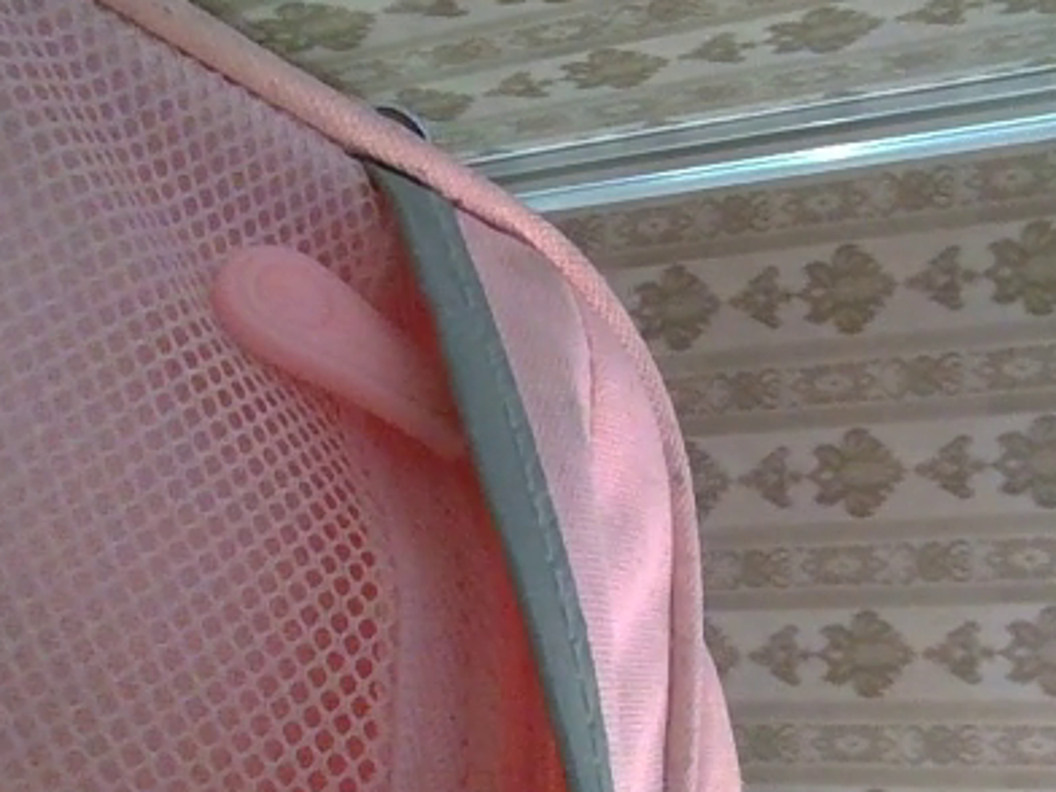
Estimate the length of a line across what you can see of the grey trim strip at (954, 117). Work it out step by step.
Physical span: about 5.1 cm
Edge pixels: (949, 84), (960, 153)
Apparent span = sqrt((960 - 949)^2 + (153 - 84)^2) = 70 px
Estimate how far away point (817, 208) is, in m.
0.808
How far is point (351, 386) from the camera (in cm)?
10.9
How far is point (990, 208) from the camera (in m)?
0.771
